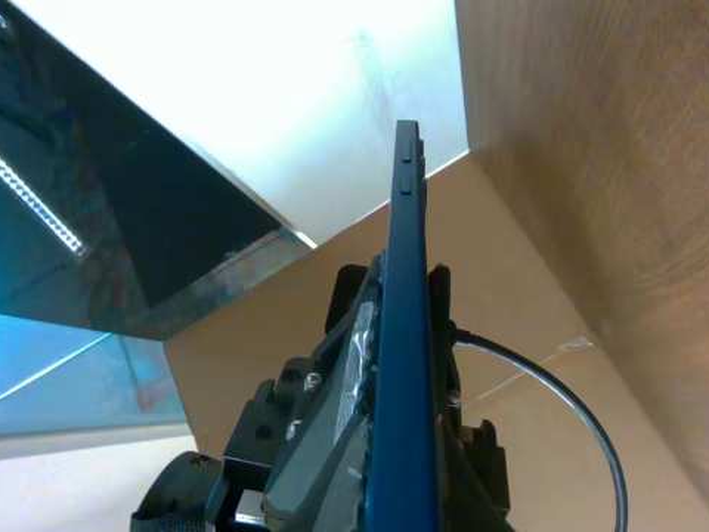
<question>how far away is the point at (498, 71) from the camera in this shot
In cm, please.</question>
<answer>56.0 centimetres</answer>
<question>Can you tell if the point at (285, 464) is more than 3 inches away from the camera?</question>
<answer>yes</answer>
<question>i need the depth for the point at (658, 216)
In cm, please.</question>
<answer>38.7 centimetres</answer>
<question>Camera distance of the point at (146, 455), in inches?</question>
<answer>65.9 inches</answer>
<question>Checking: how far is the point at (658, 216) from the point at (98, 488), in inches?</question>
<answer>65.1 inches</answer>
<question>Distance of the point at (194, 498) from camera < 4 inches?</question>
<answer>no</answer>
